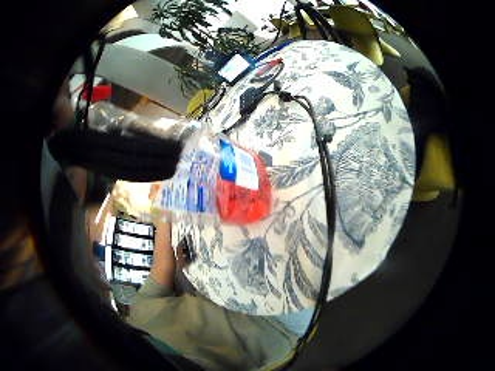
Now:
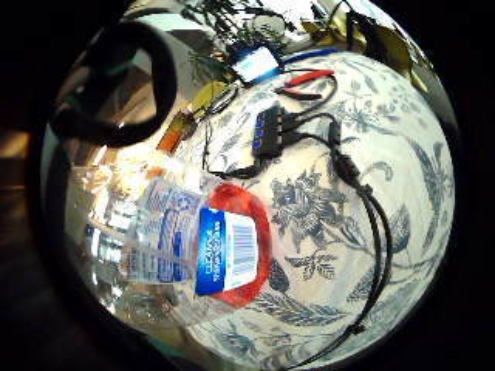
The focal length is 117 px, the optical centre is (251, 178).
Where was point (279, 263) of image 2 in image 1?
[263, 150]
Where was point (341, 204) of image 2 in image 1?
[286, 110]
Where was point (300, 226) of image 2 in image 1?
[270, 128]
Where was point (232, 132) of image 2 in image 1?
[226, 113]
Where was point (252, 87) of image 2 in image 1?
[235, 84]
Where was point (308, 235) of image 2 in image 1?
[274, 130]
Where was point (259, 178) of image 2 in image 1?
[245, 124]
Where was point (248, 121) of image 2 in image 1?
[235, 103]
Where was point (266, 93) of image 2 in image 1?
[244, 84]
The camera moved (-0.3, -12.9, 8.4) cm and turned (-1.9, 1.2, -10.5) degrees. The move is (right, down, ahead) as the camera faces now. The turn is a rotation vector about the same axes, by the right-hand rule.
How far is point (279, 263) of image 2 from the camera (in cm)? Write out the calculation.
Same point in image 1: (263, 150)
Lens distortion: too large to triangulate
Depth by eye ≈ 9.7 cm
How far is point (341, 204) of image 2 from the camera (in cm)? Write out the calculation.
Same point in image 1: (286, 110)
Lens distortion: too large to triangulate
Depth by eye ≈ 8.5 cm
